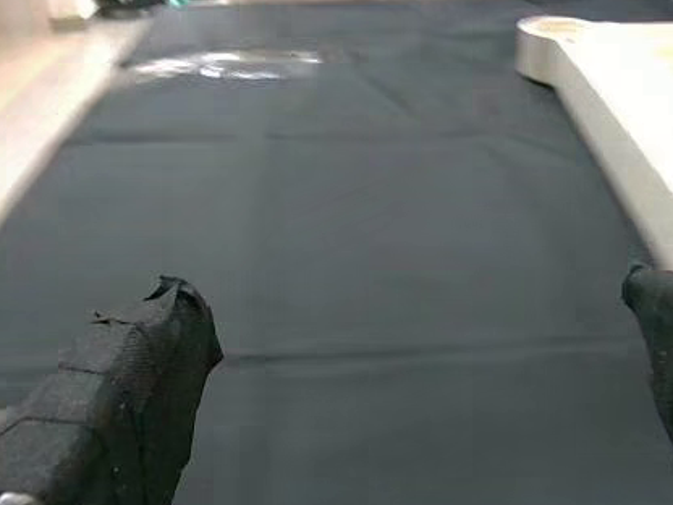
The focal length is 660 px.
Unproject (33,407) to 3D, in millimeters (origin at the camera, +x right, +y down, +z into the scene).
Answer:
(-31, 16, 71)

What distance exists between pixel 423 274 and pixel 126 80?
0.325m

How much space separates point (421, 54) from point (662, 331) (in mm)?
473

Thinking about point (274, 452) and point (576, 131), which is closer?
point (274, 452)

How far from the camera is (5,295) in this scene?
29.2 centimetres

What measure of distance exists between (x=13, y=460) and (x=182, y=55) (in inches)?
20.87

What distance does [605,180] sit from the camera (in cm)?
35.0

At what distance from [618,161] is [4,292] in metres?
0.300

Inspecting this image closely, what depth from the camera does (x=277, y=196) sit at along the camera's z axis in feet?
1.150

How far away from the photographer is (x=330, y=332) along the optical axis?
0.259 metres

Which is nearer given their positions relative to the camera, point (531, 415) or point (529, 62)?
point (531, 415)

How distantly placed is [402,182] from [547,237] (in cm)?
8.7

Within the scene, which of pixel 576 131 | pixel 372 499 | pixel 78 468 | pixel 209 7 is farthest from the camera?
pixel 209 7

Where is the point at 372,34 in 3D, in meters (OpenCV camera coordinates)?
(0.034, -0.191, 0.586)

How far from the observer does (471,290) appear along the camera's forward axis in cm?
27.7

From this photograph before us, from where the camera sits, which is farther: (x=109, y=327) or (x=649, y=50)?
(x=649, y=50)

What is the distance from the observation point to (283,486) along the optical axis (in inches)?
7.96

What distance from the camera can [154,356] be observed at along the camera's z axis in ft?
0.272

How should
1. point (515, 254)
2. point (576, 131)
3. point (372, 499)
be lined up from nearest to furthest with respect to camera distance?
point (372, 499)
point (515, 254)
point (576, 131)

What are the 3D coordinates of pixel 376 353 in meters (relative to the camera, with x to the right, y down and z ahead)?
(0.016, 0.038, 0.248)

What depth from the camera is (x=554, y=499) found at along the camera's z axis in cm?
19.2

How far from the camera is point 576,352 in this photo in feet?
0.796

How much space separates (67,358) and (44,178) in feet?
1.100
